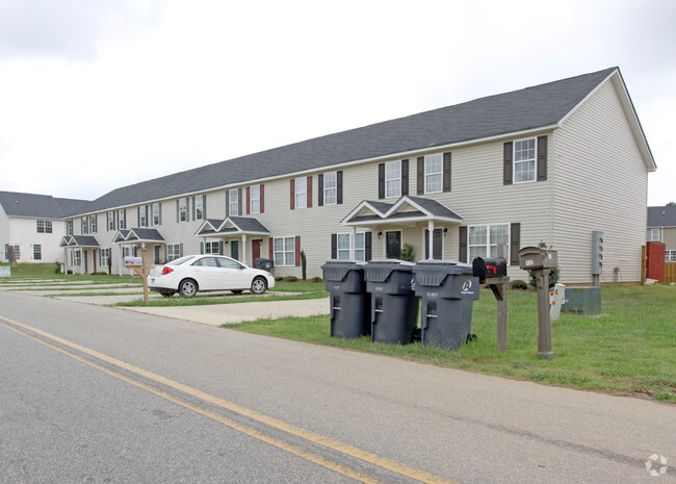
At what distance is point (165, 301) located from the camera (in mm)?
15641

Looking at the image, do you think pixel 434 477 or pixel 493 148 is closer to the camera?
pixel 434 477

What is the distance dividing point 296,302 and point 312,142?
18.0 m

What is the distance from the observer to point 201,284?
58.4 feet

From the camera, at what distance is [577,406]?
16.7 ft

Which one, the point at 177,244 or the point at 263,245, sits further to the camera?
the point at 177,244

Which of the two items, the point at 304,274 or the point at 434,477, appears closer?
the point at 434,477

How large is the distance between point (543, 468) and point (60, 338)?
7934 millimetres

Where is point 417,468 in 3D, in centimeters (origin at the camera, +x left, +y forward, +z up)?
(-53, 353, -150)

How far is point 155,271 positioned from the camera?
17.4m

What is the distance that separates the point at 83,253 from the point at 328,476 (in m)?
52.7

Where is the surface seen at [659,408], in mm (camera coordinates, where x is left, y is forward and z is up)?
(-3038, 5047, -1571)

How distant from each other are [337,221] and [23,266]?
44265 mm

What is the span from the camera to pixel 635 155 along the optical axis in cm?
2492

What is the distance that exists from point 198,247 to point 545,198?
23906 mm

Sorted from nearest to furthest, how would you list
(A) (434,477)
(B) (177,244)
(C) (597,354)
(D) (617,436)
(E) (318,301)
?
1. (A) (434,477)
2. (D) (617,436)
3. (C) (597,354)
4. (E) (318,301)
5. (B) (177,244)

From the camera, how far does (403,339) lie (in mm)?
8367

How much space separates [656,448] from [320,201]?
937 inches

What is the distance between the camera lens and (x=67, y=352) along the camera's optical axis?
300 inches

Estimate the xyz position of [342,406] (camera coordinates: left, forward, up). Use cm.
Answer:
(-4, 500, -154)

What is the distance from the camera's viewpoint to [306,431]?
427 centimetres

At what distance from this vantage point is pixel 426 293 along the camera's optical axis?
7828mm

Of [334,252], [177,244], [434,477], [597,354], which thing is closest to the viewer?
[434,477]
